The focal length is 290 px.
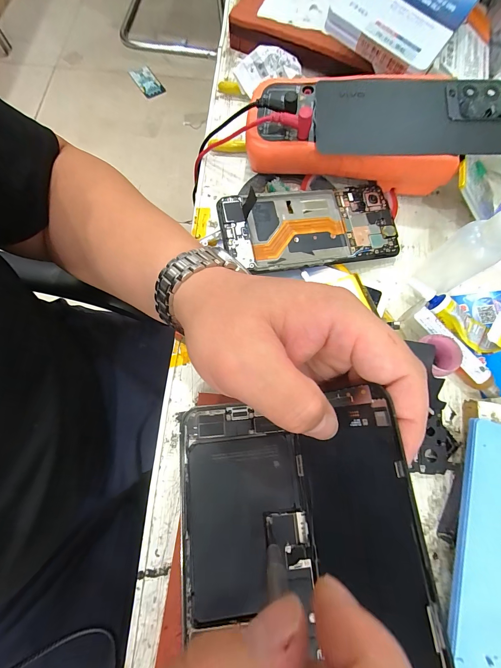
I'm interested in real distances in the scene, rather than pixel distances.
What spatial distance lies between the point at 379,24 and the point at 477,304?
254 mm

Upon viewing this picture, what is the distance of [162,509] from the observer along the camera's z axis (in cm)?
20.4

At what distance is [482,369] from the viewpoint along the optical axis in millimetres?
218

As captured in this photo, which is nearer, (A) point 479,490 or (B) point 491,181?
(A) point 479,490

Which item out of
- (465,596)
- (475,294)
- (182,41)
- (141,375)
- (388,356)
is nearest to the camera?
(388,356)

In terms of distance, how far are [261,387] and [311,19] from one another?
16.66 inches

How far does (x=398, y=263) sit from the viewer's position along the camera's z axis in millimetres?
262

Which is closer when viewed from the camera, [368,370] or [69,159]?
[368,370]

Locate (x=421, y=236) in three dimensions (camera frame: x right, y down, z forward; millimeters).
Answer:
(161, -92, 271)

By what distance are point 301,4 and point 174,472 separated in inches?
19.37

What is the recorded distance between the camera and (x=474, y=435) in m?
0.199

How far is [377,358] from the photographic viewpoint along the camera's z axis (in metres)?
0.121

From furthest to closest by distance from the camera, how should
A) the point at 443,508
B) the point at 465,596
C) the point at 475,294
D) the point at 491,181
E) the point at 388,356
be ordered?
the point at 491,181 > the point at 475,294 > the point at 443,508 > the point at 465,596 > the point at 388,356

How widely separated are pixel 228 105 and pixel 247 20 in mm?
83

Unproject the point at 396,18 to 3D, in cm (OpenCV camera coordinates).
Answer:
(12.6, -27.4, 24.8)

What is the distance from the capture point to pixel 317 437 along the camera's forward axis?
138 mm

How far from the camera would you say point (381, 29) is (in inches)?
9.65

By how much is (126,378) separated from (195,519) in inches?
10.03

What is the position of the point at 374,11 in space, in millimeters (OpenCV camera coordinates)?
(108, -281, 250)

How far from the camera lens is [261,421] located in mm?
185

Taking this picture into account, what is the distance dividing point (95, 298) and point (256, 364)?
1.106 ft

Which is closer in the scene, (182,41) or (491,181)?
(491,181)

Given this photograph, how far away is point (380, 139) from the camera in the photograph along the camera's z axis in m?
0.268
